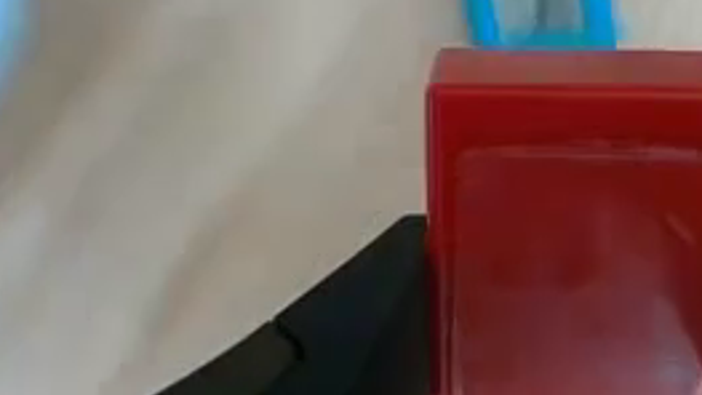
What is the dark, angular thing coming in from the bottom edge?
It looks like a black finger of the gripper.
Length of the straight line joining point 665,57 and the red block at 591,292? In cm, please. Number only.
2.7
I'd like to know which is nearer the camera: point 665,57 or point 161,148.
point 665,57
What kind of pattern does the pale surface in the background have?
Soft, blurry diagonal streaks
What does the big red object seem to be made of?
It seems to be made of smooth, shiny plastic.
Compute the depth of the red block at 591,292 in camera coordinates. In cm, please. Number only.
8.7
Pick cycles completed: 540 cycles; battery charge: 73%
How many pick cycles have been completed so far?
540 cycles
